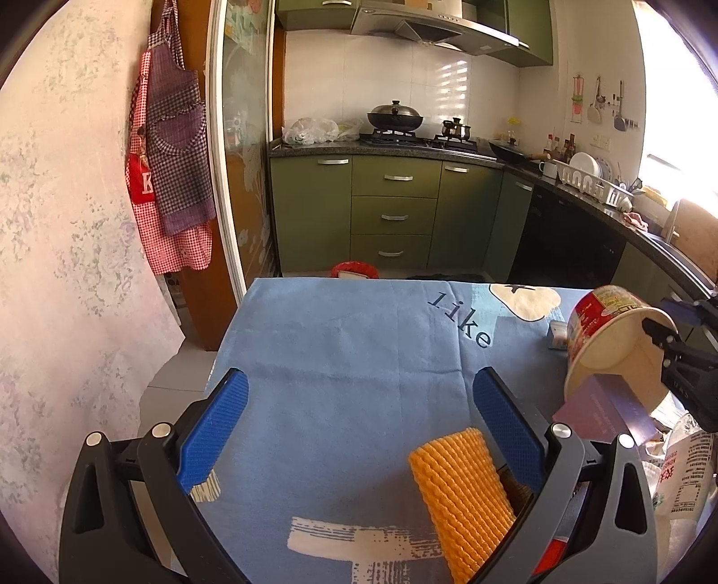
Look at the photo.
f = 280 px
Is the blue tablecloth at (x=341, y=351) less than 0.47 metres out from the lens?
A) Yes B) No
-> A) Yes
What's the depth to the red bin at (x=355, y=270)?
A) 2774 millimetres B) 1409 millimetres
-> B) 1409 millimetres
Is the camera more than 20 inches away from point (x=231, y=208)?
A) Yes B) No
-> A) Yes
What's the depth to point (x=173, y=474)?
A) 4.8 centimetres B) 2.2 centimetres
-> A) 4.8 centimetres
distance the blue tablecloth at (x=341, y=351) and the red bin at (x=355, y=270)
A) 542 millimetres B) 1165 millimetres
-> B) 1165 millimetres
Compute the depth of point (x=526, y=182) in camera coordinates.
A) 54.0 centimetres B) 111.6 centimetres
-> B) 111.6 centimetres
